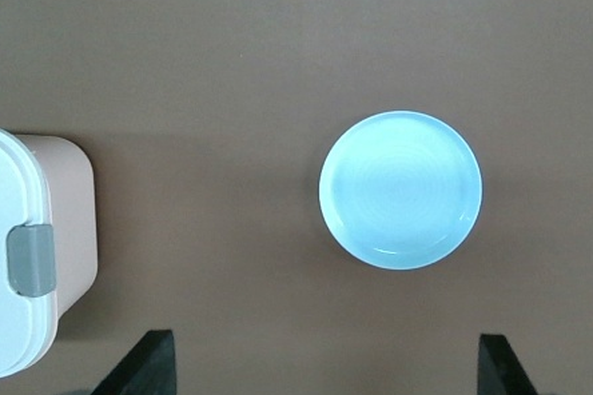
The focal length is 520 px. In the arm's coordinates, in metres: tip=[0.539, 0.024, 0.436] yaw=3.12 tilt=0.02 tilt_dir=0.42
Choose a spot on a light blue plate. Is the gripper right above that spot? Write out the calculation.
Light blue plate: pixel (402, 175)
Spot straight below the gripper: (358, 163)
Error right in the picture: about 0.050 m
Error up in the picture: about -0.015 m
Picture right, in the arm's axes = (cos(yaw), sin(yaw)) = (cos(3.12), sin(3.12)) = (-1.000, 0.022)
Picture up, in the arm's axes = (-sin(yaw), cos(yaw)) = (-0.022, -1.000)
Move = error right * picture right + error up * picture up = 0.050 * (-1.000, 0.022) + (-0.015) * (-0.022, -1.000) = (-0.050, 0.016) m
Goal = tip + move = (0.539, 0.024) + (-0.050, 0.016) = (0.489, 0.040) m
Length of the move = sqrt((-0.050)^2 + 0.016^2) = 0.052 m
Lined up (within 0.02 m)? 0.052 >= 0.02, so no
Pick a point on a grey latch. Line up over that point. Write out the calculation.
Grey latch: pixel (31, 256)
Spot straight below the gripper: (358, 163)
Error right in the picture: about -0.285 m
Error up in the picture: about -0.057 m
Picture right, in the arm's axes = (cos(yaw), sin(yaw)) = (cos(3.12), sin(3.12)) = (-1.000, 0.022)
Picture up, in the arm's axes = (-sin(yaw), cos(yaw)) = (-0.022, -1.000)
Move = error right * picture right + error up * picture up = -0.285 * (-1.000, 0.022) + (-0.057) * (-0.022, -1.000) = (0.286, 0.051) m
Goal = tip + move = (0.539, 0.024) + (0.286, 0.051) = (0.825, 0.075) m
Length of the move = sqrt(0.286^2 + 0.051^2) = 0.291 m
Lined up before the move (within 0.02 m)? 0.291 >= 0.02, so no
